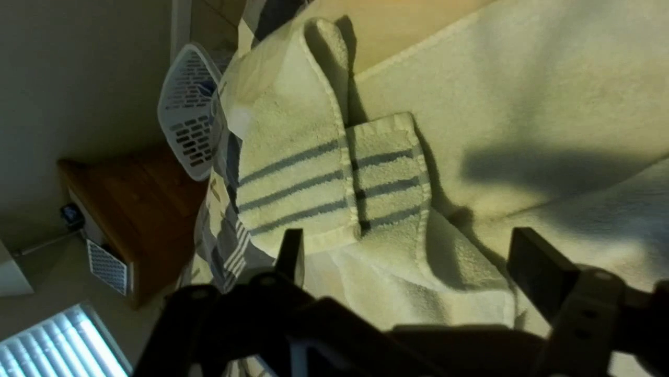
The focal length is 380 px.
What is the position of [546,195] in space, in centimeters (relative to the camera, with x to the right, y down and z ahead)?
(12.5, 0.2, 22.9)

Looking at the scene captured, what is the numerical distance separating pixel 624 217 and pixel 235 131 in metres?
0.404

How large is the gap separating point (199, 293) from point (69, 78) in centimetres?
181.4

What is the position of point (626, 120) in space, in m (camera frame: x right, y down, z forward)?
(0.147, -0.036, 0.194)

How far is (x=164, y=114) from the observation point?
166.6 cm

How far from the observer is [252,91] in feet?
1.424

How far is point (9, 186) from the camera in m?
1.580

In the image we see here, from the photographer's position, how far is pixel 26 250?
5.688ft

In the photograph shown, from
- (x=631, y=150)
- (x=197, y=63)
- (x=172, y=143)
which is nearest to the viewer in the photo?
(x=631, y=150)

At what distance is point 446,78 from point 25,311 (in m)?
1.956

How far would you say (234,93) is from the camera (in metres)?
0.464

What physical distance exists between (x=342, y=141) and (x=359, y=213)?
5.7 centimetres

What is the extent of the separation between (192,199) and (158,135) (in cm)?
47.6

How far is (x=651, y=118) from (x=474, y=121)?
3.59 inches

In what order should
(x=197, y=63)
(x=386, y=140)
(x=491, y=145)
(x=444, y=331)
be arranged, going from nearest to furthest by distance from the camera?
(x=444, y=331) < (x=491, y=145) < (x=386, y=140) < (x=197, y=63)

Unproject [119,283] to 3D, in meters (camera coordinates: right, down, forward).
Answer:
(-0.916, 0.386, 1.618)

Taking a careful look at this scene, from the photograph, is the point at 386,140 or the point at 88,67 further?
the point at 88,67

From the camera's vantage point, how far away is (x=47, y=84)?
58.03 inches

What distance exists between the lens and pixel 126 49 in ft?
5.359

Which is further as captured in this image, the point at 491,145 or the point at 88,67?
the point at 88,67

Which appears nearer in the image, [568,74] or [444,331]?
[444,331]

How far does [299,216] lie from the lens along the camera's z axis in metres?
0.324

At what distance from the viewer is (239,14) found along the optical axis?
163.0 cm
